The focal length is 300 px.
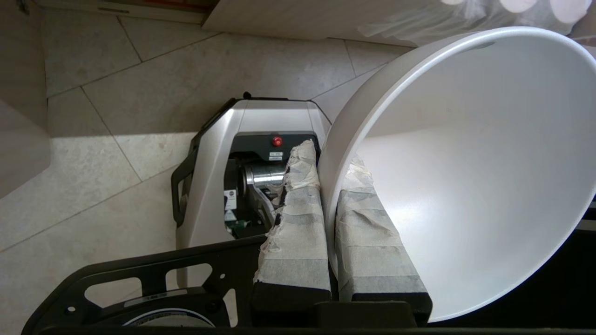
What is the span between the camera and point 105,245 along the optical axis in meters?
0.978

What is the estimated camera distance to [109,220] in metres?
0.969

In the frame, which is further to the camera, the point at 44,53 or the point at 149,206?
the point at 149,206

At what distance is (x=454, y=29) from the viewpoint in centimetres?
90.4

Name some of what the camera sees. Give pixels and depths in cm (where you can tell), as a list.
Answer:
- floor tiles [116, 93]: 90.9 cm
- dish [466, 177]

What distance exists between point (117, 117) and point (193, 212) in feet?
1.298

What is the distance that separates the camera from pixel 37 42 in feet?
2.439

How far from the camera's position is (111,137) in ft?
3.045

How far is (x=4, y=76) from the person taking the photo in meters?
0.591

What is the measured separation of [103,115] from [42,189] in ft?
0.918

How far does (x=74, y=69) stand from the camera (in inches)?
33.55

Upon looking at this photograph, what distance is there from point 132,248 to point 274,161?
572mm

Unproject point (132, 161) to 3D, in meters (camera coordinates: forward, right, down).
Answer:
(0.968, -0.537, -0.033)

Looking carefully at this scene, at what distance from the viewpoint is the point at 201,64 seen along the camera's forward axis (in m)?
0.994

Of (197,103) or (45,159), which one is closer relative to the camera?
(45,159)

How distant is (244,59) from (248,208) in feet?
1.694

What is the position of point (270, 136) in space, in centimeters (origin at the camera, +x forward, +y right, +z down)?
(89.6, -8.6, -10.3)

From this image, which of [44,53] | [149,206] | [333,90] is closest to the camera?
[44,53]
